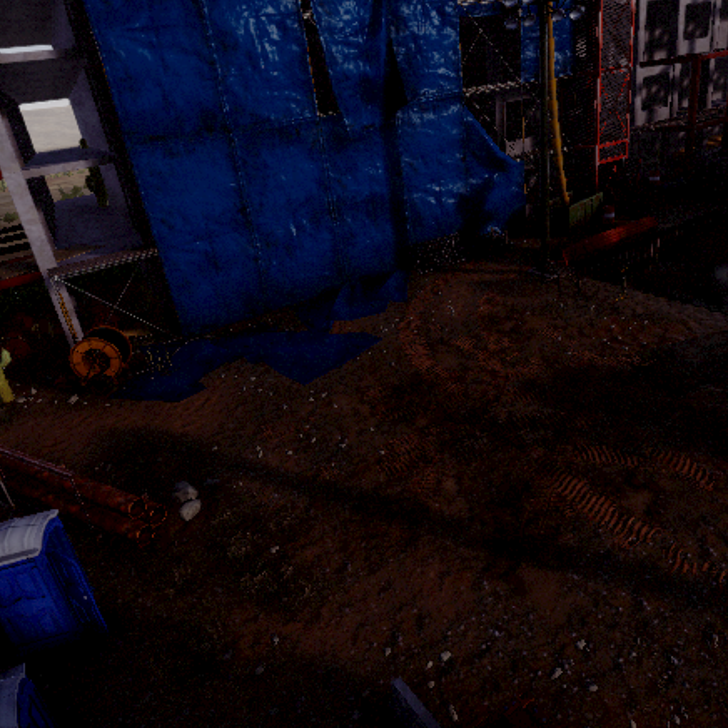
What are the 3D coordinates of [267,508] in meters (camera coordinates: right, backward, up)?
(-2.30, -13.21, -3.39)

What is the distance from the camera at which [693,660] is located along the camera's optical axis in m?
8.82

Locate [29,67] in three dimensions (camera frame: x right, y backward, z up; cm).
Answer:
(-1347, -2043, 1195)

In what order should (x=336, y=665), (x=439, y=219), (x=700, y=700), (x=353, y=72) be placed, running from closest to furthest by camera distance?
(x=700, y=700), (x=336, y=665), (x=353, y=72), (x=439, y=219)

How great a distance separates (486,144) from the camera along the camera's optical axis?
26.6 metres

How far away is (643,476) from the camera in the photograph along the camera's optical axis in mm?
12492

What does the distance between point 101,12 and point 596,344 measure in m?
20.5

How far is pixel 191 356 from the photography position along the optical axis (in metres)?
21.1

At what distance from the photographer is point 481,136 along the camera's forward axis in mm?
26327

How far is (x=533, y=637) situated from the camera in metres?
9.53

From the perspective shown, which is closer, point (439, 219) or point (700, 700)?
point (700, 700)

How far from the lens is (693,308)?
62.9 ft

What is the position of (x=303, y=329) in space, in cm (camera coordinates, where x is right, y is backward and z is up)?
(-256, -2236, 152)

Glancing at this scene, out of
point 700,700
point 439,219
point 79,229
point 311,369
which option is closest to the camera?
point 700,700

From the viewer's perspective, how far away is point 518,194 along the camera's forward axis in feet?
96.3

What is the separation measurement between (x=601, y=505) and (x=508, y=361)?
6731 millimetres

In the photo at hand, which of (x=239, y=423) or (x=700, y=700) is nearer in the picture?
(x=700, y=700)

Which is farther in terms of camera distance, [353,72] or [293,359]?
[353,72]

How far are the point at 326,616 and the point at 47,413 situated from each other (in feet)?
45.4

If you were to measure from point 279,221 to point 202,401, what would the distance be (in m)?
9.31

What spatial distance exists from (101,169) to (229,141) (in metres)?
18.1

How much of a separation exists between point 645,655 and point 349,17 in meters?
23.4

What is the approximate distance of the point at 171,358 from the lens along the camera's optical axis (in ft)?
69.6
